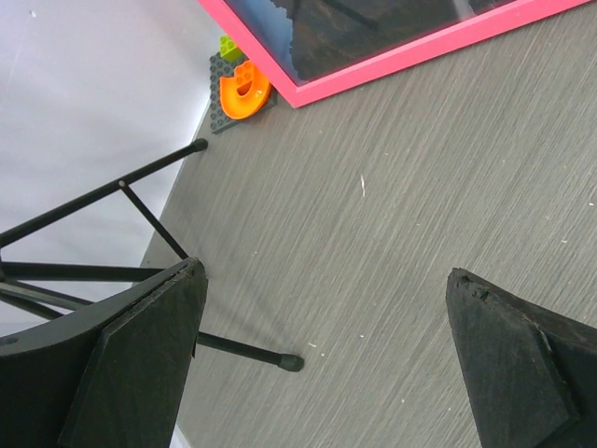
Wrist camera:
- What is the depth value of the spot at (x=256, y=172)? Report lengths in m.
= 0.553
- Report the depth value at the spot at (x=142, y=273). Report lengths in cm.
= 51.2
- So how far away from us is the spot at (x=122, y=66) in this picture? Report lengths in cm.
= 57.5
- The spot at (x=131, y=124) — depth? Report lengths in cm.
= 61.8
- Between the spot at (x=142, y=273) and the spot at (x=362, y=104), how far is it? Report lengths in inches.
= 13.2
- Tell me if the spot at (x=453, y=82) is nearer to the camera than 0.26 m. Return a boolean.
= False
